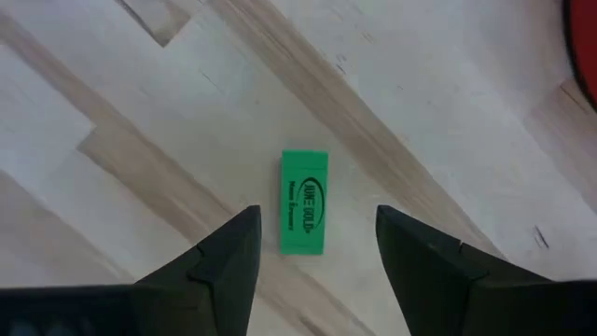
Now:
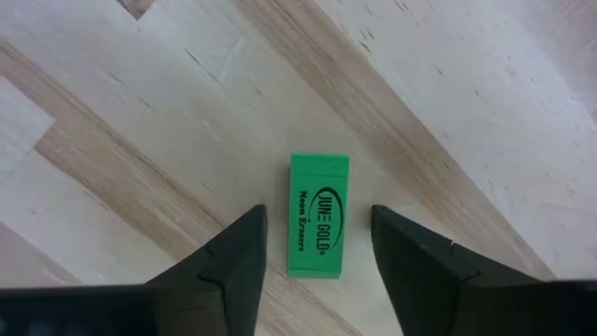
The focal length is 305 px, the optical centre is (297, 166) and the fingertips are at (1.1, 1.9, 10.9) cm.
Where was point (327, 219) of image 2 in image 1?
[311, 204]
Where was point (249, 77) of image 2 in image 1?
[250, 91]
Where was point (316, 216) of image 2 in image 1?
[302, 201]
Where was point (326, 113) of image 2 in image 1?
[310, 119]
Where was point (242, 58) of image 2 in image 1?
[244, 76]
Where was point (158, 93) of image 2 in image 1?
[178, 104]
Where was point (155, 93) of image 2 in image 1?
[176, 104]
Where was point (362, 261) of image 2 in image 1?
[342, 240]
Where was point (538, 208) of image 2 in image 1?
[485, 196]
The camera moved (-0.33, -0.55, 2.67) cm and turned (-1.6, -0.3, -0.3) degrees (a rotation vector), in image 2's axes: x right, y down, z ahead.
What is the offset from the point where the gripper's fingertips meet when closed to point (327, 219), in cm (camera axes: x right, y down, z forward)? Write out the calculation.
Match in image 1: (311, 204)
Lens distortion: small
With the camera's turn undone = (311, 204) rotated by (1.6, 0.3, 0.3) degrees = (312, 195)
Parallax in y = 195 - 219 = -24 px
Pixels from centre = 195 - 166 = 29 px
Depth = (focal length · move down - pixels from centre · move ahead) / parallax = (305 · (-0.55) - 29 · 2.67) / (-24) = (-167.75 - 77.43) / (-24) = -245.18 / (-24) = 10.2 cm
Right of the camera = (x - centre x) · depth / focal length = (327 - 297) · 10.2 / 305 = 1.0 cm
Down from the camera = (y - centre y) · depth / focal length = (219 - 166) · 10.2 / 305 = 1.8 cm
Offset = (right, down, depth) - fingertips = (1.0, 1.8, 10.2) - (1.1, 1.9, 10.9) = (-0.1, -0.1, -0.7) cm
Between the fingers? yes
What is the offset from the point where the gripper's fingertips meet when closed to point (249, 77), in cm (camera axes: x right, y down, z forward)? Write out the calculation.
Match in image 1: (250, 91)
Lens distortion: small
With the camera's turn undone = (250, 91) rotated by (1.6, 0.3, 0.3) degrees = (252, 82)
Parallax in y = 82 - 77 = 5 px, too small to triangulate
Estimated depth ≈ 9.9 cm
Right of the camera = (x - centre x) · depth / focal length = (249 - 297) · 9.9 / 305 = -1.6 cm
Down from the camera = (y - centre y) · depth / focal length = (77 - 166) · 9.9 / 305 = -2.9 cm
Offset = (right, down, depth) - fingertips = (-1.6, -2.9, 9.9) - (1.1, 1.9, 10.9) = (-2.7, -4.8, -1.0) cm
Between the fingers? no
